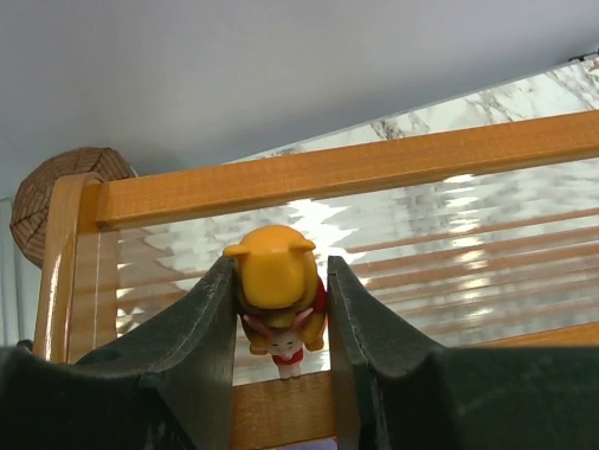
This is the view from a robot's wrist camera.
(1) Which sits closer to the camera, the surface at (307,277) or the surface at (255,97), in this frame?
Solution: The surface at (307,277).
(2) Looking at this photo, what's the depth of the surface at (581,14)?
Solution: 56.5 cm.
(3) The surface at (18,329): less than 70 cm from camera? True or false?
Solution: True.
(4) Depth of the surface at (384,70) from the viewer?
Solution: 54.1 cm.
(5) What is the distance between the camera and the surface at (354,142)?
Solution: 54.3 cm.
(6) What is the direct line distance between the surface at (384,70) and the surface at (255,97)?
Solution: 15.7 cm.
